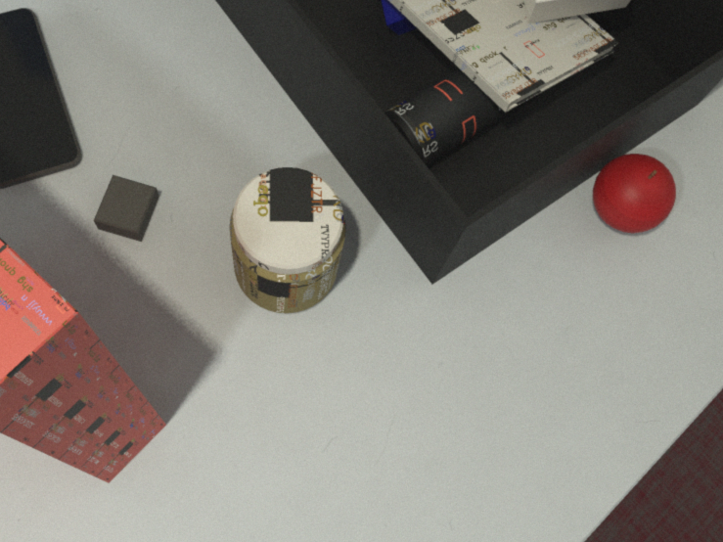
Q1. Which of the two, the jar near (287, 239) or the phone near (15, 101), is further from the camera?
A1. the phone

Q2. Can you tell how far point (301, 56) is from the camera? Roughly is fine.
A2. about 0.62m

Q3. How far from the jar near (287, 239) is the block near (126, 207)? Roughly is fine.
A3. about 0.15m

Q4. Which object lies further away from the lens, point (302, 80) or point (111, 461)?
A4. point (302, 80)

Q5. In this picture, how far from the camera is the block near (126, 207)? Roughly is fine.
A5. about 0.62m

